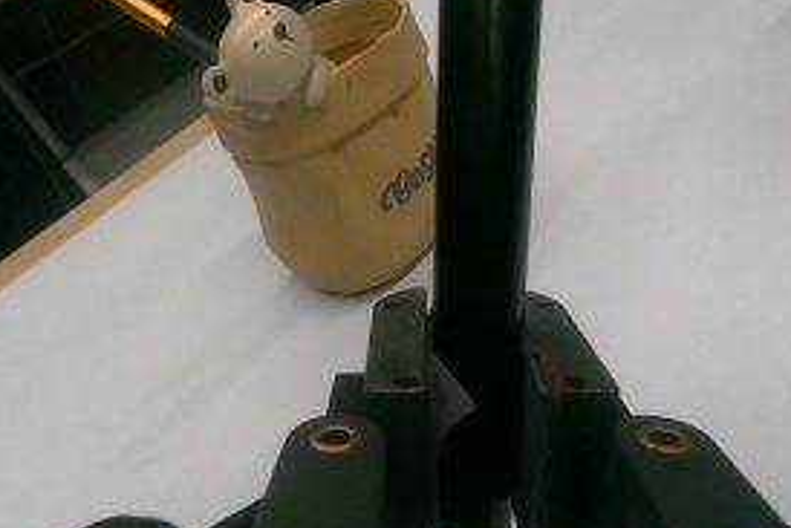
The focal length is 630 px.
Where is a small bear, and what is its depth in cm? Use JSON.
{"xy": [272, 62], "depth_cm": 16.9}
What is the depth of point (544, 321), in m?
0.10
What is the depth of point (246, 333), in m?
0.24
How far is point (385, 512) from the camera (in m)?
0.06
